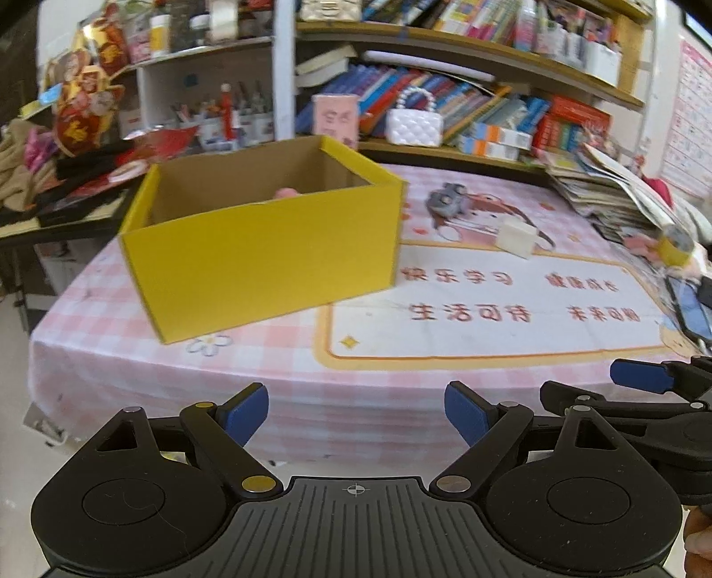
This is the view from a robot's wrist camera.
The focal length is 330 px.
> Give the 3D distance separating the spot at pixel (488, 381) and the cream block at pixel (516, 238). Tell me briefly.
Close to 24.0 cm.
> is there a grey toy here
yes
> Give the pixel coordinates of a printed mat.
(490, 307)
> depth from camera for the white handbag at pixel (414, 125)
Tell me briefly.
Close to 66.1 cm.
